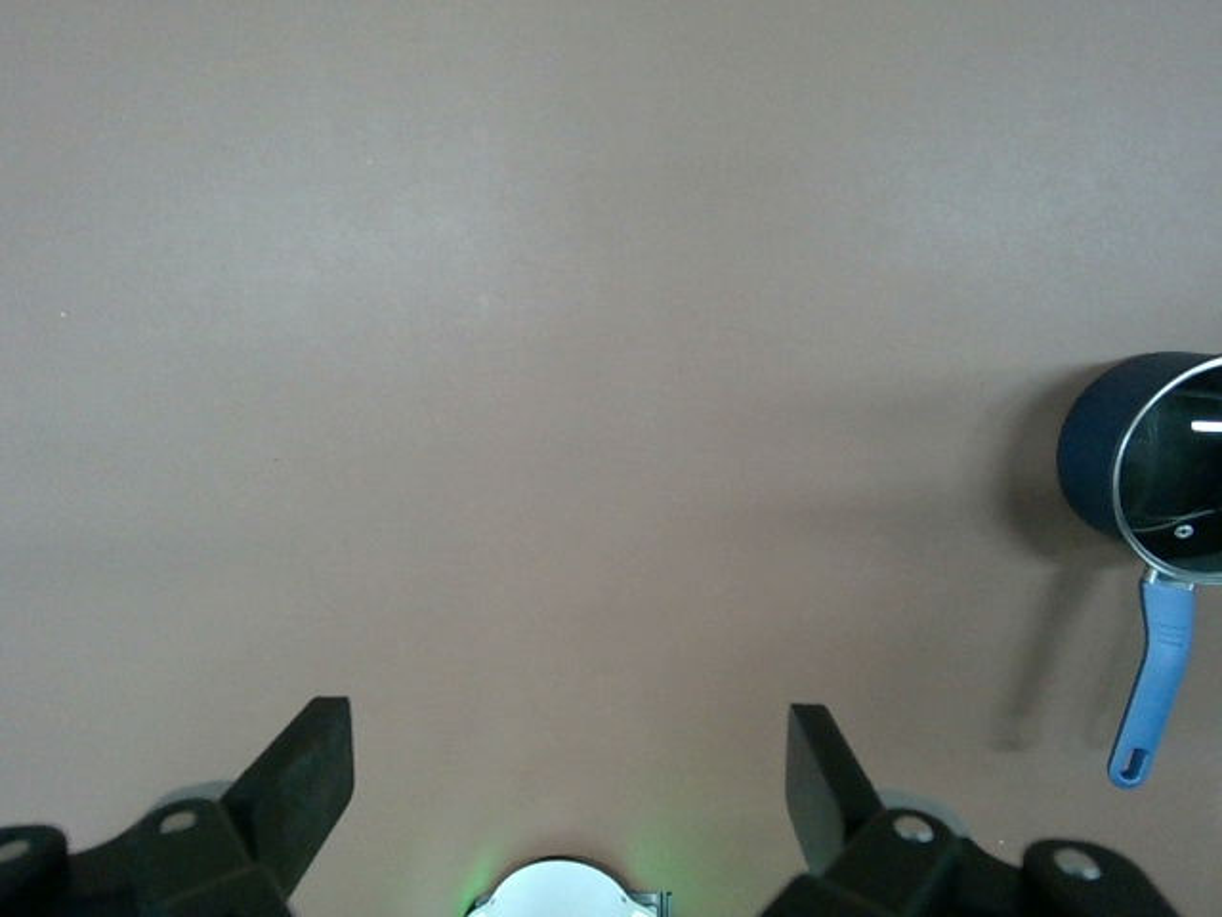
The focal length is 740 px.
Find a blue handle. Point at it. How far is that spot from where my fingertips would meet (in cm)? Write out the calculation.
Where the fingertips would meet: pixel (570, 746), depth ≈ 16.4 cm
Blue handle: pixel (1169, 602), depth ≈ 56.1 cm
Ahead = object depth - fingertip depth = 56.1 - 16.4 = 39.7 cm
Right of the fingertips ≈ 43.3 cm
Down from the fingertips ≈ 4.2 cm
Total distance = sqrt(ahead^2 + right^2 + down^2) = sqrt(39.7^2 + 43.3^2 + 4.2^2) = 58.9 cm
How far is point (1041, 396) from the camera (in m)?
0.611
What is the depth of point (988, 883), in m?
0.101
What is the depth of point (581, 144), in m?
0.575
